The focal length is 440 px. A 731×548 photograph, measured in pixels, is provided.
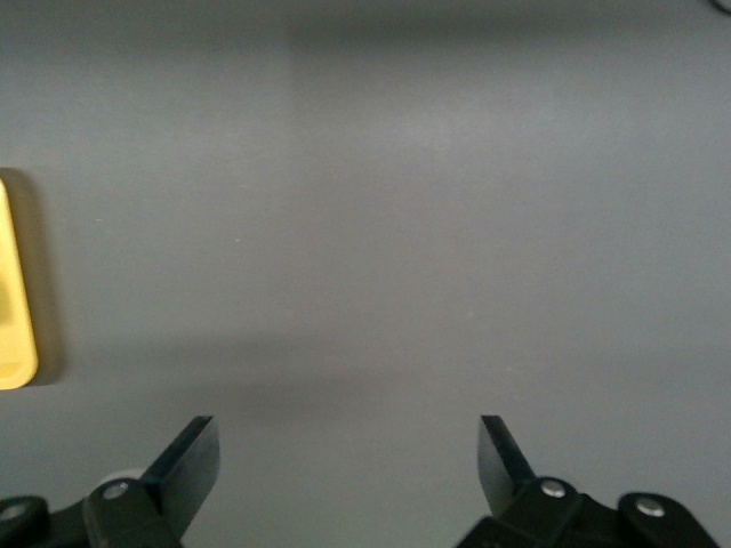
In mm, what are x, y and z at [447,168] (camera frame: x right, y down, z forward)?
(91, -124, 512)

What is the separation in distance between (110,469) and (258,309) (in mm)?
290

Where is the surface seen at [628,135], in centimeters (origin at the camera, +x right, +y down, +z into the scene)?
(30.2, -16.3, 50.8)

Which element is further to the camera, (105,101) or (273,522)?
(273,522)

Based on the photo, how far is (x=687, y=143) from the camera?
509 mm

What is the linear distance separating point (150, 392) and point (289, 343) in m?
0.187

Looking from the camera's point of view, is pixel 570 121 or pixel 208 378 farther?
pixel 208 378

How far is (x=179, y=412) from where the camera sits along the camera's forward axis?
55.3cm

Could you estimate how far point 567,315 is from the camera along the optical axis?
0.539m

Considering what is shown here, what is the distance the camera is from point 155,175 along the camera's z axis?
0.509 meters

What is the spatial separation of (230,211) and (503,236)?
323 mm

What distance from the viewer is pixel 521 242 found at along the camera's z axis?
525 mm

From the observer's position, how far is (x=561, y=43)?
19.38 inches

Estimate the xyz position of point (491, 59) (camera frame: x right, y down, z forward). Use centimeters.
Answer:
(13.9, -24.3, 49.4)

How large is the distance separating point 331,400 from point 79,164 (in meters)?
0.407

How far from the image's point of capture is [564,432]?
56.2 centimetres

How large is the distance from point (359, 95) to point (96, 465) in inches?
22.26

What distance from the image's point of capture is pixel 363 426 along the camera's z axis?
558 mm

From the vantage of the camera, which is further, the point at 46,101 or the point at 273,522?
the point at 273,522

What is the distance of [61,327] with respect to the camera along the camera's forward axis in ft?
1.753

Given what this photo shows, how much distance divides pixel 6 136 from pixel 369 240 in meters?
0.431
